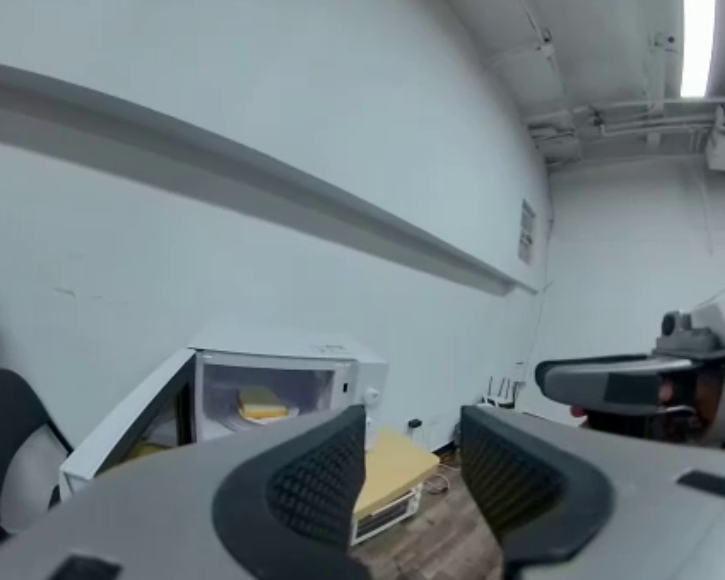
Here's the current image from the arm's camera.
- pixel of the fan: can't see any fan
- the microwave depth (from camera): 792 millimetres
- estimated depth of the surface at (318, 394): 690 millimetres
